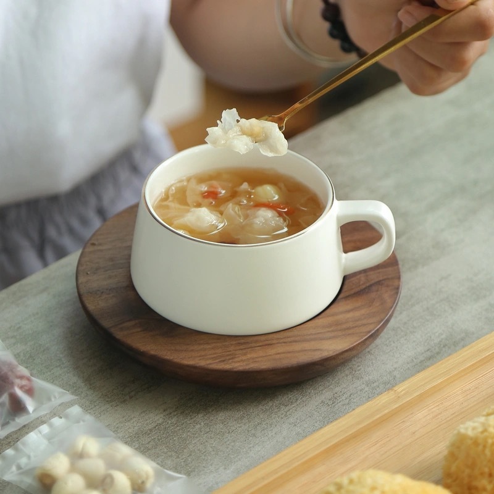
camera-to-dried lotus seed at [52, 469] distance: 17.6 in.
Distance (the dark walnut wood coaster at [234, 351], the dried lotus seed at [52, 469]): 4.1 in.
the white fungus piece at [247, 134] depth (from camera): 21.4 in.
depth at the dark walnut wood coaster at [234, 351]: 19.6 in.
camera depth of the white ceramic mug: 19.4 in.
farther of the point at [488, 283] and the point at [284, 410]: The point at [488, 283].
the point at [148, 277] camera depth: 20.4 in.
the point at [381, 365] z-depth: 20.6 in.
